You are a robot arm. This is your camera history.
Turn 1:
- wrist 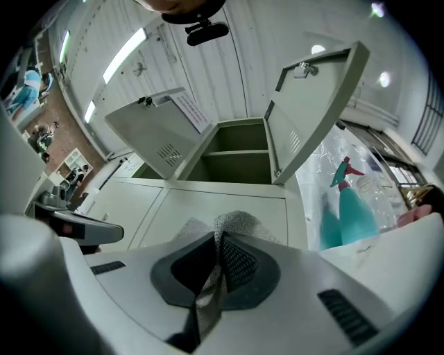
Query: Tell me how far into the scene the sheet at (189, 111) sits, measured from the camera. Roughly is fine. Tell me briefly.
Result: 42 cm.
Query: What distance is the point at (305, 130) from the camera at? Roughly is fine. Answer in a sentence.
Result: The camera is 13 cm from the point at (305, 130).
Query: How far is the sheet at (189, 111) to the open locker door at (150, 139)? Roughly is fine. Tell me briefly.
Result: About 26 cm apart.
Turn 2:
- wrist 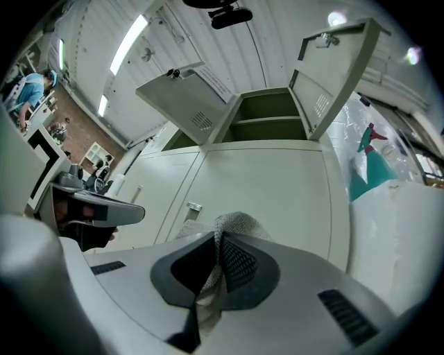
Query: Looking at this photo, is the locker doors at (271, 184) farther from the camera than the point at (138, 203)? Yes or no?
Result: no
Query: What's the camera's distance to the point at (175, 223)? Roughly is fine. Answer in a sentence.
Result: Its depth is about 19 cm.
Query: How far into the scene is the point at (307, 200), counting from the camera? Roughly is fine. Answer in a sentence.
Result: Its depth is about 13 cm.
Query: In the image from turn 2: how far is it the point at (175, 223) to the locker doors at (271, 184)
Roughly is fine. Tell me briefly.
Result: Approximately 20 cm.
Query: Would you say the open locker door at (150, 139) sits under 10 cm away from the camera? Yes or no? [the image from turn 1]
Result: no
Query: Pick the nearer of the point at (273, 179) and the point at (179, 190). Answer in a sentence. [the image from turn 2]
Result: The point at (273, 179) is closer.
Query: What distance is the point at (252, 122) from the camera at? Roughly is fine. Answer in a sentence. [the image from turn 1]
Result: That's 49 cm.
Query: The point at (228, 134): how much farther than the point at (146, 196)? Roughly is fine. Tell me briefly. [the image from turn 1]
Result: 30 cm, approximately.
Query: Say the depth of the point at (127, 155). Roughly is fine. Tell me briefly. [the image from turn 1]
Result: Looks like 262 cm.
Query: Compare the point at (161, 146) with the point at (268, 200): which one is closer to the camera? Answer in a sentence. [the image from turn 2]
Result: It's the point at (268, 200).
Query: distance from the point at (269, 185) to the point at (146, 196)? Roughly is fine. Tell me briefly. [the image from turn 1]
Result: Around 31 cm, point to point.
